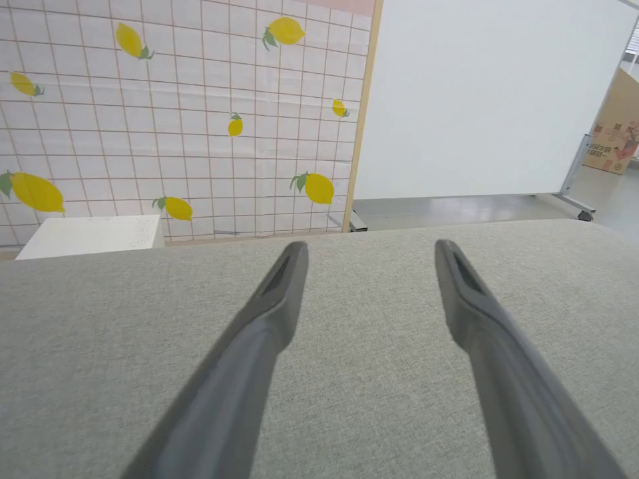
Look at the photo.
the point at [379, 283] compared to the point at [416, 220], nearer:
The point at [379, 283].
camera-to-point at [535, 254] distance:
14 inches.
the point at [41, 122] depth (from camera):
25 inches.
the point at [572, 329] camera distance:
10 inches.
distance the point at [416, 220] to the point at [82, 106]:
39 inches.
